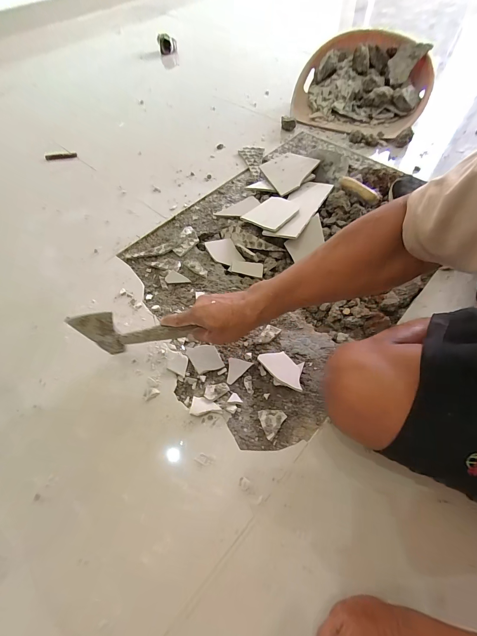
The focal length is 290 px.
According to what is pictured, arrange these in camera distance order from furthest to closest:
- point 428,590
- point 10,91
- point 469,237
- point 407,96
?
point 10,91 > point 407,96 > point 428,590 > point 469,237

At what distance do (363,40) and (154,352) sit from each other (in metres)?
1.329

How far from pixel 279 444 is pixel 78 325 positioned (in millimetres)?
386

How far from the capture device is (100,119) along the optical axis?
1134 millimetres

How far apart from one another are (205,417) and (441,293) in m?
0.562

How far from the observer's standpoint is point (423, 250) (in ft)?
1.007

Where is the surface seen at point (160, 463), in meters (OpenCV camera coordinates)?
(-0.127, 0.237, 0.474)

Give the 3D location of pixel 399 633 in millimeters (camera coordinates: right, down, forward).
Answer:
(173, 340, 314)

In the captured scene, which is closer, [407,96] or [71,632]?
[71,632]

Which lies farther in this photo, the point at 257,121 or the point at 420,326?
the point at 257,121

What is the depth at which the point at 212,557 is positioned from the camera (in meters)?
0.415

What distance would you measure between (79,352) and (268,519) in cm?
44.9

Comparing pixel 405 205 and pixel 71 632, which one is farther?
pixel 71 632

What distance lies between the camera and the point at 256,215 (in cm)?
76.6

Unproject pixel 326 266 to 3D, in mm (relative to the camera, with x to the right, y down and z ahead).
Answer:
(114, -67, 377)

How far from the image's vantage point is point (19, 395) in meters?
0.534

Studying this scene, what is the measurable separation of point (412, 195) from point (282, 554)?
0.496 meters

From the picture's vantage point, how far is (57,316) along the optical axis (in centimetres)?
62.3

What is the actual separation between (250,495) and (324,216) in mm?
635

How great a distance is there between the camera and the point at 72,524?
16.91 inches

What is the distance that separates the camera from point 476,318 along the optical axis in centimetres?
46.0

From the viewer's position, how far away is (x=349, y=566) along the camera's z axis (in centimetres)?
40.0

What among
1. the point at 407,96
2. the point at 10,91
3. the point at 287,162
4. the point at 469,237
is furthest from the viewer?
the point at 10,91
